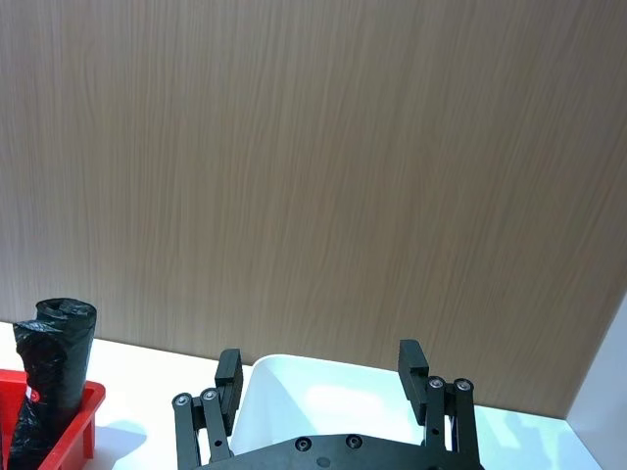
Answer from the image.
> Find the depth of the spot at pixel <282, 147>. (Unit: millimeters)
About 439 mm.
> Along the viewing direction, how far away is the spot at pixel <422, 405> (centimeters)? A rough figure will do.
Its depth is about 13 cm.
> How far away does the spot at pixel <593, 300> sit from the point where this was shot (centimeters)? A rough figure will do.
It's roughly 46 cm from the lens.
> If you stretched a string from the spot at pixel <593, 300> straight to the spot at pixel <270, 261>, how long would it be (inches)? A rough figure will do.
That's roughly 16 in.
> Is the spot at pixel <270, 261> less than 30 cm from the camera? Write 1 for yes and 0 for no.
0
